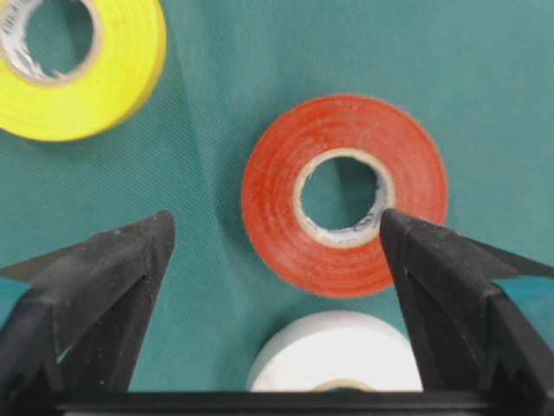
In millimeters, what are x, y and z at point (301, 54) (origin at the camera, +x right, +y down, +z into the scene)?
(12, -57, 209)

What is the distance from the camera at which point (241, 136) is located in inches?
8.41

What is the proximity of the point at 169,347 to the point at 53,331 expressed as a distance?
0.463ft

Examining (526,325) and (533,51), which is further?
(533,51)

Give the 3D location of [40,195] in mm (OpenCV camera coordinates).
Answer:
(-90, -3, 216)

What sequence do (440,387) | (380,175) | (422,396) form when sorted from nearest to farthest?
(422,396) < (440,387) < (380,175)

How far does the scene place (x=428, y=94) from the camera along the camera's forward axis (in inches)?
8.36

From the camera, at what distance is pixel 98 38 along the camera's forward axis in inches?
7.46

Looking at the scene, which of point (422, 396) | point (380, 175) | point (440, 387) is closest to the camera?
point (422, 396)

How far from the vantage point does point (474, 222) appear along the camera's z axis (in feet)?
0.73

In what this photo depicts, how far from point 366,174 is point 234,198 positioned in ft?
0.17

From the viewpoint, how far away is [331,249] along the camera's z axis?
20.3 cm

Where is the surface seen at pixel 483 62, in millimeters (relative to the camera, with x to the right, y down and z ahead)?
(82, -54, 211)

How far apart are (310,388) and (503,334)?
0.432ft

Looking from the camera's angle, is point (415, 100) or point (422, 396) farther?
point (415, 100)

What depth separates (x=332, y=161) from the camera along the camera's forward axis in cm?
21.5

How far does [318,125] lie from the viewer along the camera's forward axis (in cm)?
19.5

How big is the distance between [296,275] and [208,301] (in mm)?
43

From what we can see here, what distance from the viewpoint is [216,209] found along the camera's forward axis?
8.58 inches

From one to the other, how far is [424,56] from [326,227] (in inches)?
2.98

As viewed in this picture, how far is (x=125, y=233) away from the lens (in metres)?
0.14

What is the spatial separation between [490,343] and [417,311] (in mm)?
40

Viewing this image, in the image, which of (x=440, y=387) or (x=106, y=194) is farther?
(x=106, y=194)
